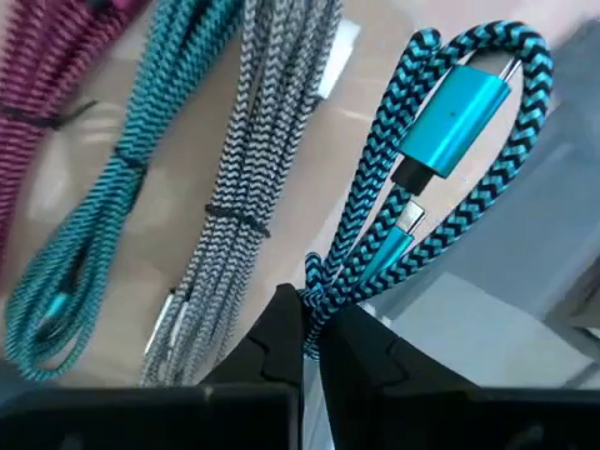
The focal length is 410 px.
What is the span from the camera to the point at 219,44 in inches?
4.94

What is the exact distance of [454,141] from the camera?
0.080m

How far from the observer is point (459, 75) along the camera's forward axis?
80mm

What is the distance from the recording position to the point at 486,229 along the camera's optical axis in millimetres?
203

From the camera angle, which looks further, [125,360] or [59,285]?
[125,360]

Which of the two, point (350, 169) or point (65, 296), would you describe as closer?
point (65, 296)

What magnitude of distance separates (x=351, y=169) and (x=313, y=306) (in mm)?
89

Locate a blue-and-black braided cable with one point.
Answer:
[453,138]

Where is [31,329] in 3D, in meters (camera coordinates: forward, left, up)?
(0.133, 0.094, -0.036)

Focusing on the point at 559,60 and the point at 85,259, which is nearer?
the point at 85,259

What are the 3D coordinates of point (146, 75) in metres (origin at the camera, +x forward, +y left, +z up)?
(0.117, 0.046, 0.044)

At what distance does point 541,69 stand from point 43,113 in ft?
0.439

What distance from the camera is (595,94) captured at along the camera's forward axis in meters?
0.189

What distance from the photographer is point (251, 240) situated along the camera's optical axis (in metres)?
0.142

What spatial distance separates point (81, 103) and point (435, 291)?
17.9cm

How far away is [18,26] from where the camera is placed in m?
0.111

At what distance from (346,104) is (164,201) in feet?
0.260

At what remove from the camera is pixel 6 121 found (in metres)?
0.117
